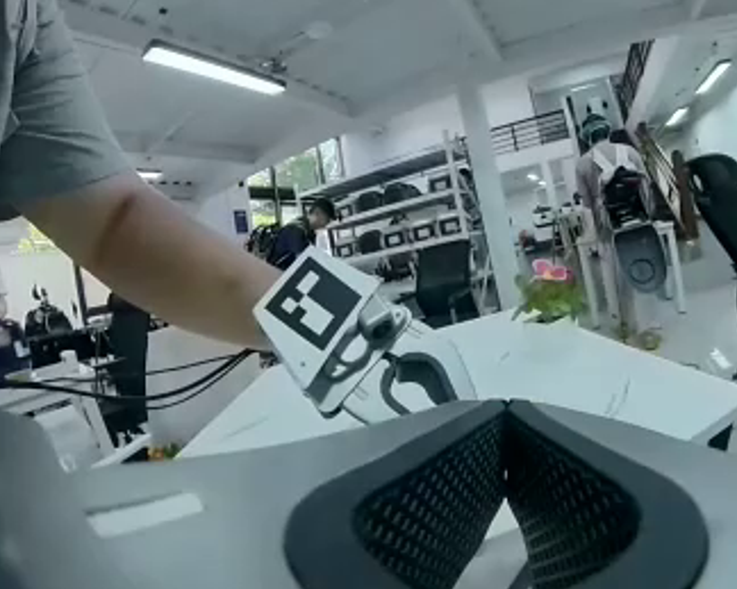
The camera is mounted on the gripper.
In terms of depth, which comes first from the camera: pixel x=497, y=383 or pixel x=371, y=121?

pixel x=497, y=383

In terms of depth, which comes first from the camera: pixel x=237, y=214 or pixel x=704, y=355?

pixel x=704, y=355

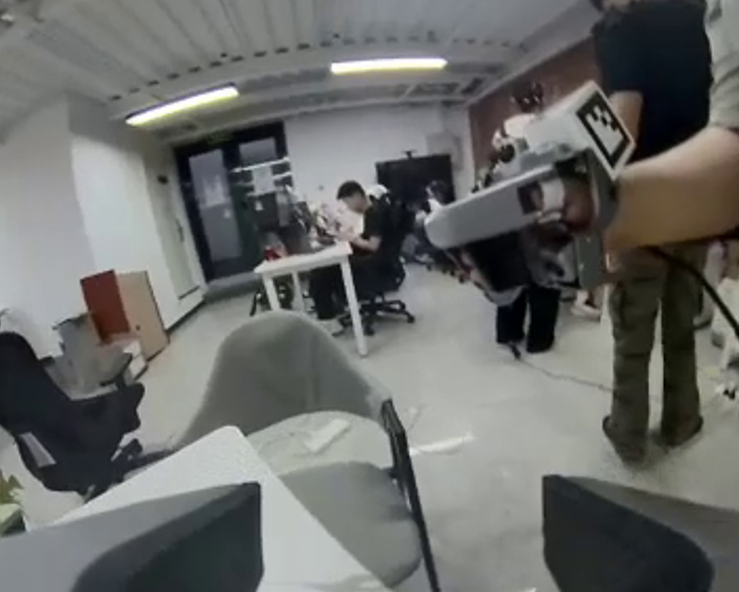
In terms of depth, which comes first from the camera: pixel x=343, y=194 or the grey chair seen at x=284, y=387?

the grey chair seen at x=284, y=387

In terms of depth, which comes first from the camera: pixel x=334, y=286 or pixel x=632, y=427?

pixel x=632, y=427

